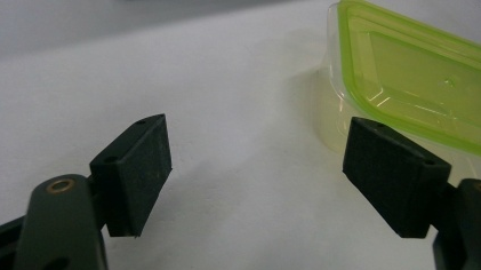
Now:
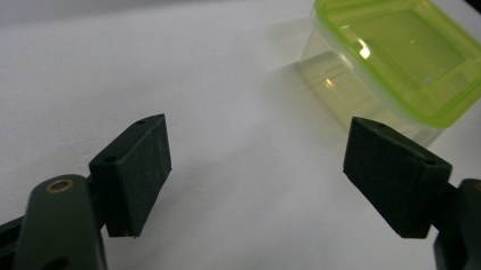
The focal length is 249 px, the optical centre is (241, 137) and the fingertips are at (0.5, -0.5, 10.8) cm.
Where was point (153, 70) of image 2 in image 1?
[164, 86]
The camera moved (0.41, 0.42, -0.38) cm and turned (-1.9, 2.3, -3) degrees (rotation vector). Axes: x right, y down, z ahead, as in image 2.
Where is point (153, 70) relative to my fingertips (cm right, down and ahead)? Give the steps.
In image 1: (164, 86)
Lens distortion: small
Corrected for the turn = (164, 86) rotated by (1.9, -2.3, 3) degrees = (155, 72)
Disparity in x = 155 - 153 = 2 px, too small to triangulate
Estimated depth ≈ 15.5 cm
Right of the camera = (x - centre x) · depth / focal length = (153 - 241) · 15.5 / 249 = -5.5 cm
Down from the camera = (y - centre y) · depth / focal length = (70 - 137) · 15.5 / 249 = -4.2 cm
Offset = (right, down, depth) - fingertips = (-5.5, -4.2, 15.5) - (0.5, -0.5, 10.8) = (-6.0, -3.7, 4.7) cm
Is that point where the fingertips would close? no
